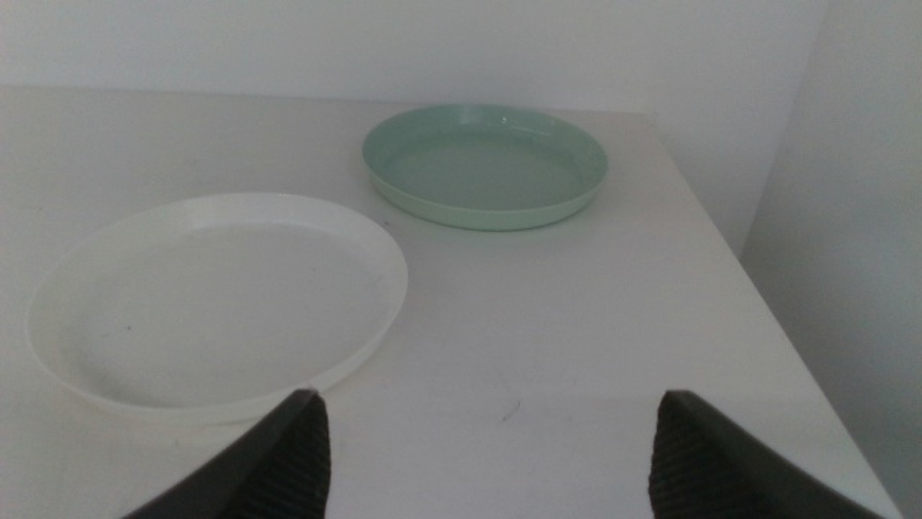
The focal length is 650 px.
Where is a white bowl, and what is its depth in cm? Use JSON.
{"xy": [218, 304], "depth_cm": 36.6}
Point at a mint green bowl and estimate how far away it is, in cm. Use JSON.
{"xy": [486, 162], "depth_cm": 53.7}
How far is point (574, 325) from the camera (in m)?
0.373
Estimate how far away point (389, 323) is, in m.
0.345
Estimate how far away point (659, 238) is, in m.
0.454
